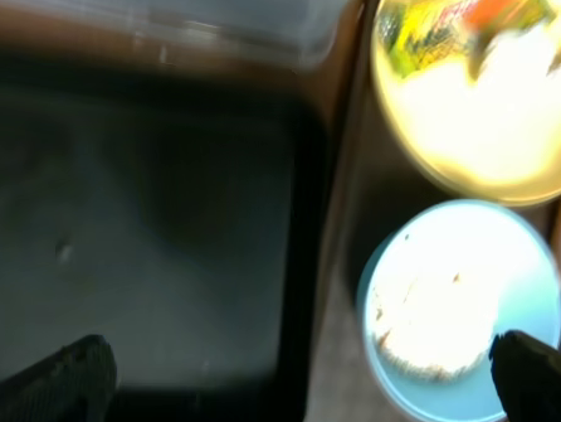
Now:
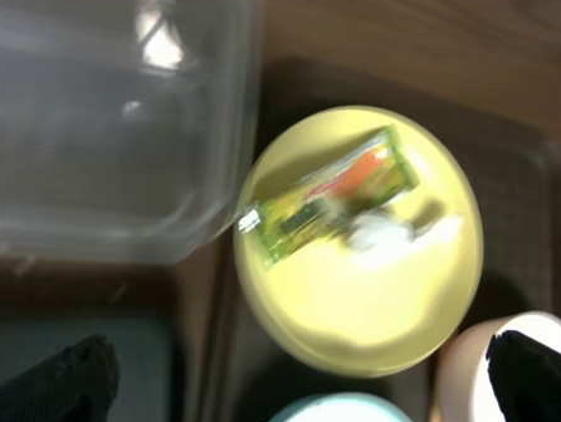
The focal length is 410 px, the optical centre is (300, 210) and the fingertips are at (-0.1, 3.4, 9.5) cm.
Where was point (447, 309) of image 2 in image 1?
out of view
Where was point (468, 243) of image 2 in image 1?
out of view
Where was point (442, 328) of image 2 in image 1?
out of view
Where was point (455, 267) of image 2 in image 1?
out of view
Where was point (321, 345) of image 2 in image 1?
[446, 169]
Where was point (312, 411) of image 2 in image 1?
[435, 212]
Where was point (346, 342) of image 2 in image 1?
[470, 172]
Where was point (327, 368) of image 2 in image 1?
[452, 187]
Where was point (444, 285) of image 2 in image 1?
out of view
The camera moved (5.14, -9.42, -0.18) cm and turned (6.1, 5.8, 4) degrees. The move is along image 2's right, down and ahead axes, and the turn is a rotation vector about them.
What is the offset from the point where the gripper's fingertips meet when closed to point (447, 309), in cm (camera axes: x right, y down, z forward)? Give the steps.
In image 1: out of view, so can't triangulate
Depth by eye: about 30.6 cm
Right of the camera = (x - centre x) * depth / focal length = (447 - 300) * 30.6 / 410 = 11.0 cm
Down from the camera = (y - centre y) * depth / focal length = (309 - 210) * 30.6 / 410 = 7.4 cm
Offset = (right, down, depth) - fingertips = (11.0, 7.4, 30.6) - (-0.1, 3.4, 9.5) = (11.1, 4.0, 21.1) cm
Between the fingers? no
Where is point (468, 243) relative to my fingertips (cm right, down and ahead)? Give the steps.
In image 1: out of view, so can't triangulate
Depth by eye: about 31.8 cm
Right of the camera = (x - centre x) * depth / focal length = (468 - 300) * 31.8 / 410 = 13.0 cm
Down from the camera = (y - centre y) * depth / focal length = (243 - 210) * 31.8 / 410 = 2.6 cm
Offset = (right, down, depth) - fingertips = (13.0, 2.6, 31.8) - (-0.1, 3.4, 9.5) = (13.1, -0.8, 22.3) cm
Between the fingers? no
